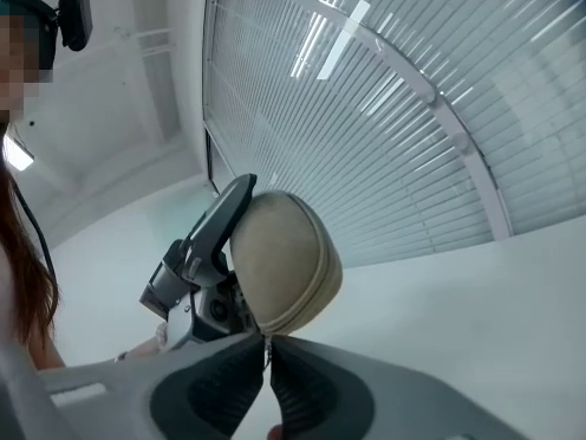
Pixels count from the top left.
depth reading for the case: 11.1 centimeters
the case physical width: 6.9 centimeters
